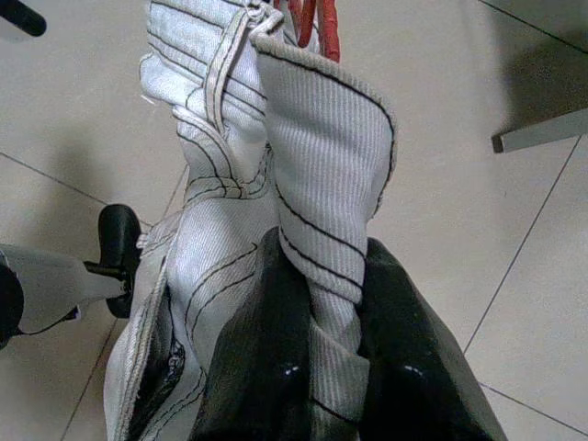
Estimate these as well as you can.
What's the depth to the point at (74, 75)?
Looking through the camera, the point at (74, 75) is about 60.9 cm away.
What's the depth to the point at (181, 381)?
Looking through the camera, the point at (181, 381) is about 10.1 cm away.
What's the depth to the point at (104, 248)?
Looking through the camera, the point at (104, 248) is about 62.3 cm away.
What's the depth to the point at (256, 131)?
Looking through the camera, the point at (256, 131) is about 13.4 cm away.
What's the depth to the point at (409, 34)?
Looking through the camera, the point at (409, 34) is about 62.4 cm away.
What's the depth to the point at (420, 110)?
Looking through the camera, the point at (420, 110) is about 64.2 cm away.
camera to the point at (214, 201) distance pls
The point at (214, 201) has a depth from the camera of 12.0 cm.
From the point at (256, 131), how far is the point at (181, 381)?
The estimated distance from the point at (181, 381) to the point at (256, 131) is 8.4 cm.
